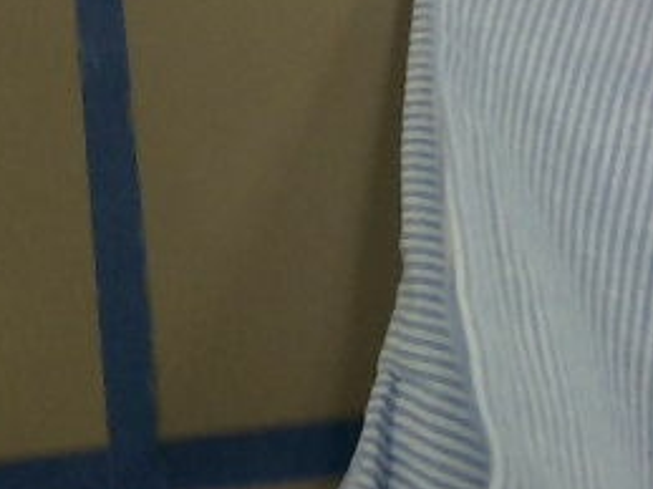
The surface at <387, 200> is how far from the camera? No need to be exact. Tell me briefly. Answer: 228 millimeters, roughly.
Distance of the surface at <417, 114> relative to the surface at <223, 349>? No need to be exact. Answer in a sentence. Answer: I get 59 millimeters.
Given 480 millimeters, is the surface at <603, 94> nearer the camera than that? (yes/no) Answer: Yes
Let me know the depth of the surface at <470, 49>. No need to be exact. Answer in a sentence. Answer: I'd say 236 millimeters.
